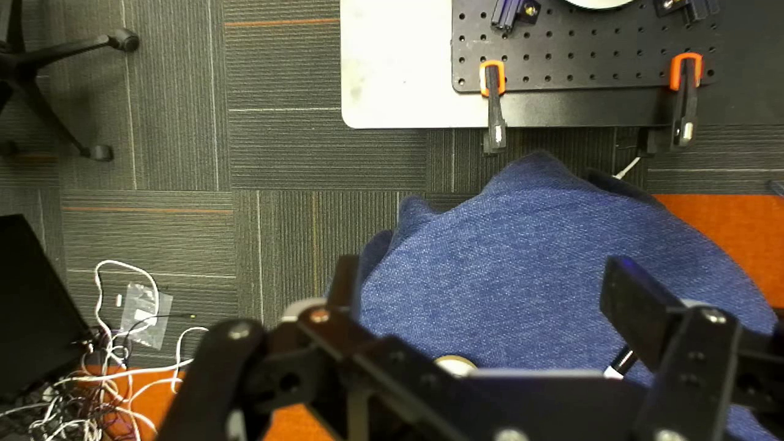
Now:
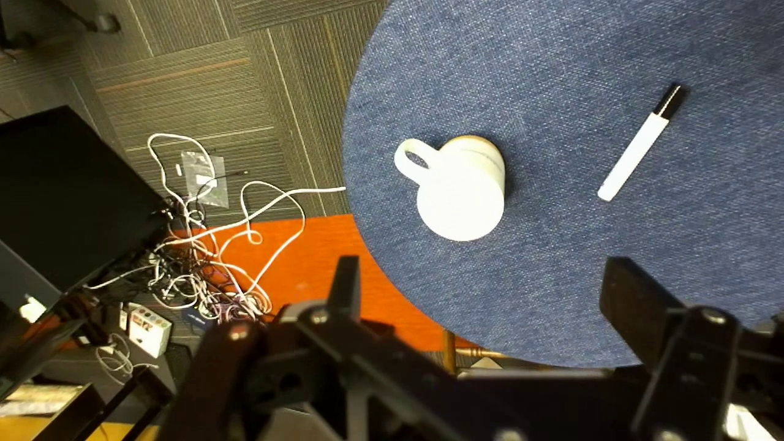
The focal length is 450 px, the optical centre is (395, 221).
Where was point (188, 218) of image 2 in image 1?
[110, 353]
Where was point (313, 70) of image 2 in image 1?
[290, 234]
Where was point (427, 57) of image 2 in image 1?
[431, 283]
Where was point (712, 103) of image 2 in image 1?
hidden
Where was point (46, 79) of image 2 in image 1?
[11, 186]
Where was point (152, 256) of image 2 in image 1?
[48, 391]
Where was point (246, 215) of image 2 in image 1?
[177, 361]
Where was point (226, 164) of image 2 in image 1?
[173, 304]
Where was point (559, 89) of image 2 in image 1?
[537, 331]
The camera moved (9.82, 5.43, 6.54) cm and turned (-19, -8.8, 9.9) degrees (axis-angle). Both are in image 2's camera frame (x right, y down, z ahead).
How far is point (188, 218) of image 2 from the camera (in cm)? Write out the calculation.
In image 1: (110, 353)
Lens distortion: small
With the camera's turn undone = (110, 353) rotated by (19, 8.8, -9.9) degrees = (221, 232)
Disparity in x = 221 - 188 = 33 px
Pixels from centre = 221 - 395 = -174 px
Depth = (focal length * move right - pixels from centre * move ahead) / disparity = (450 * 9.82 - (-174) * 6.54) / 33 = (4419 - (-1137.96)) / 33 = 5556.96 / 33 = 168.4 cm
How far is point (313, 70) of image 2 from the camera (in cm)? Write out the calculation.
In image 1: (290, 234)
Lens distortion: small
With the camera's turn undone = (290, 234) rotated by (19, 8.8, -9.9) degrees = (349, 95)
Disparity in x = 349 - 313 = 36 px
Pixels from centre = 349 - 395 = -46 px
Depth = (focal length * move right - pixels from centre * move ahead) / disparity = (450 * 9.82 - (-46) * 6.54) / 36 = (4419 - (-300.84)) / 36 = 4719.84 / 36 = 131.1 cm
